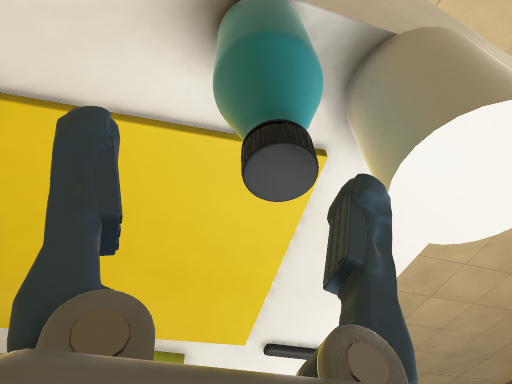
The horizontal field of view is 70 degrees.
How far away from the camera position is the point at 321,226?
0.405m

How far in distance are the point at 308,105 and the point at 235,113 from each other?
3.6cm

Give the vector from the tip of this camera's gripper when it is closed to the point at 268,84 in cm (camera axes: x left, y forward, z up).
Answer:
(-1.3, 4.8, 4.2)

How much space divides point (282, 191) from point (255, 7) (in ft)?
0.432

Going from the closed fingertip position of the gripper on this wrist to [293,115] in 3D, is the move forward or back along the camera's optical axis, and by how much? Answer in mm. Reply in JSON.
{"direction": "forward", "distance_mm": 42}

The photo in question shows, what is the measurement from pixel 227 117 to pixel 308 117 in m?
0.044

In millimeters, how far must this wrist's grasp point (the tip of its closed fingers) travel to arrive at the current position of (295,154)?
32

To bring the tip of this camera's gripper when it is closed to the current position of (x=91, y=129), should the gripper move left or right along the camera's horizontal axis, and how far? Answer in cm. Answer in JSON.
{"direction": "left", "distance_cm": 3.6}

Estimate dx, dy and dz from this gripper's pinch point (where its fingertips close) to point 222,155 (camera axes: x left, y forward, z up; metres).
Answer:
(0.022, 0.200, 0.024)

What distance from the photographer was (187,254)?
0.409 m

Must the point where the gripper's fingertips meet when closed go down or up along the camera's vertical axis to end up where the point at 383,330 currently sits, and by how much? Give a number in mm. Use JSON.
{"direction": "down", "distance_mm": 39}

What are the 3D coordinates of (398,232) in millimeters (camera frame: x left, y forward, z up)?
(-163, 417, -46)

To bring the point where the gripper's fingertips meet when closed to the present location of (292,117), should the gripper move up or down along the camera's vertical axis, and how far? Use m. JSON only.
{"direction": "up", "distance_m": 0.025}

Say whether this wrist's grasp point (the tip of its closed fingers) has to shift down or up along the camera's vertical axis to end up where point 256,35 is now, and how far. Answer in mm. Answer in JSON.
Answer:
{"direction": "up", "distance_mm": 72}

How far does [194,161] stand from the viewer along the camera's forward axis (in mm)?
326

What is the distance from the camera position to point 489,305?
2.151 m

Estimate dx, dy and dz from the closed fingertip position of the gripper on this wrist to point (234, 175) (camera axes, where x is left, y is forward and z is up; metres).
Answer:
(0.013, 0.215, 0.007)

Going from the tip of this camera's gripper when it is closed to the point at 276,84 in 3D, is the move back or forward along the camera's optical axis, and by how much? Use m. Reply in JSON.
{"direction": "forward", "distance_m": 0.048}

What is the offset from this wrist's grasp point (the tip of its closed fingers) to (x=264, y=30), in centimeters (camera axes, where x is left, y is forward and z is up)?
(-1.2, 6.7, 7.6)

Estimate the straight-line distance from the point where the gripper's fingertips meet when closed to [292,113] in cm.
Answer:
5.6
